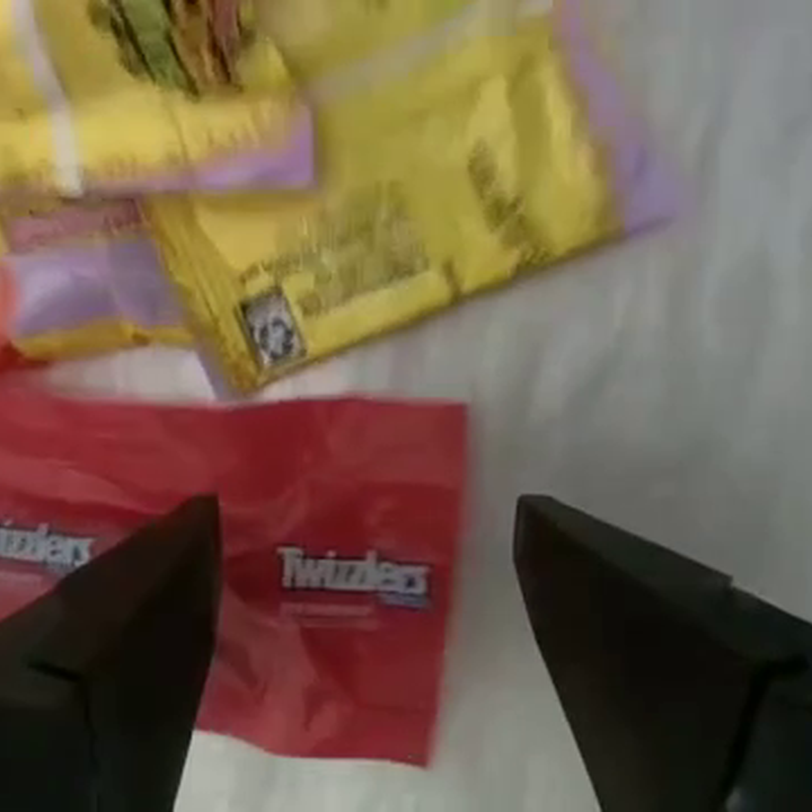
What's the approach-axis offset to the red packet near 156,470 from the fingertips in millimeters? Tell me briefly.

The red packet near 156,470: 18 millimetres.

Side offset from my fingertips to the red packet near 156,470 in millimeters? Tell me briefly.

36 millimetres to the left, approximately.

